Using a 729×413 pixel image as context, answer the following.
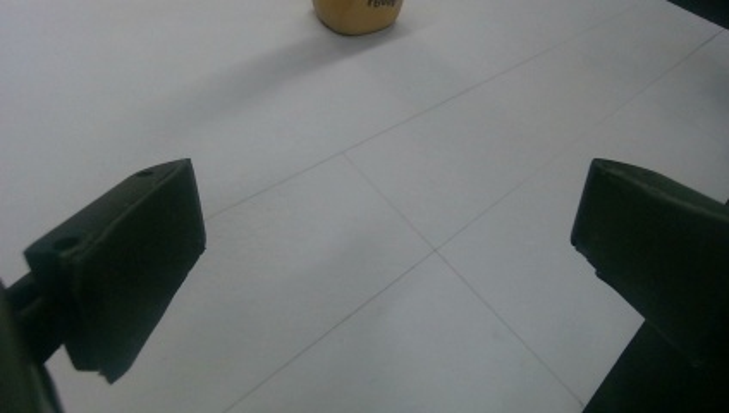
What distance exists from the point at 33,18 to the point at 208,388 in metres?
0.317

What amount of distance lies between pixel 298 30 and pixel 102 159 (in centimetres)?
19.8

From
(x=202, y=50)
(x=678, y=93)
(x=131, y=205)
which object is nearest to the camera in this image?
(x=131, y=205)

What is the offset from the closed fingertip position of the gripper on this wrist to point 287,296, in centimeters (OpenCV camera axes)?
(-4.5, 5.2, 8.7)

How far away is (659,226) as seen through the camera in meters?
0.067

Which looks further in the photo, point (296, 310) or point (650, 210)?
point (296, 310)

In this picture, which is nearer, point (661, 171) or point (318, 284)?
point (318, 284)

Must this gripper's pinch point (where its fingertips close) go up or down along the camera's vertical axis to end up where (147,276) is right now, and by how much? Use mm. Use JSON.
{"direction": "down", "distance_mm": 17}

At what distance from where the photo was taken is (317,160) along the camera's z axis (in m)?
0.252

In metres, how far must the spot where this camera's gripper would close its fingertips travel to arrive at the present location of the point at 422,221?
0.133

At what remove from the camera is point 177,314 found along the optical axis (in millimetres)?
181

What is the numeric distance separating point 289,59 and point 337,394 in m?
0.255

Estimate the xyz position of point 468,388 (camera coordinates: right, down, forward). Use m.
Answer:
(0.051, 0.089, 0.183)

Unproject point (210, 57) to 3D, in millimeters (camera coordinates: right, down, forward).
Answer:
(-122, -118, 295)

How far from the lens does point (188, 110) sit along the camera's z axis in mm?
259

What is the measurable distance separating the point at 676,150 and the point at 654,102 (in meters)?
0.066

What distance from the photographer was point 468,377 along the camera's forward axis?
185mm

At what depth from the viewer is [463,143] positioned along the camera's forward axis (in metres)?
0.284

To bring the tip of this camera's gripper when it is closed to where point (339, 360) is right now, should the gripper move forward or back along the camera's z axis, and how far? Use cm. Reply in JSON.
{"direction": "forward", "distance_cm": 7.3}

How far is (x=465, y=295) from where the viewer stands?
0.211 metres

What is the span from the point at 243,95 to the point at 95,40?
126 millimetres

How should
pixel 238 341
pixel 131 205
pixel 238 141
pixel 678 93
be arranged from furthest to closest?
pixel 678 93
pixel 238 141
pixel 238 341
pixel 131 205

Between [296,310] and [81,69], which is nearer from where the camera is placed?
[296,310]

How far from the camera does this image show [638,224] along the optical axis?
0.231ft

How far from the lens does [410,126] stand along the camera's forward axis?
286 mm

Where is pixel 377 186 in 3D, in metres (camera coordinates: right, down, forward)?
(0.008, -0.013, 0.247)

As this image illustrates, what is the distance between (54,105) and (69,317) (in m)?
0.259
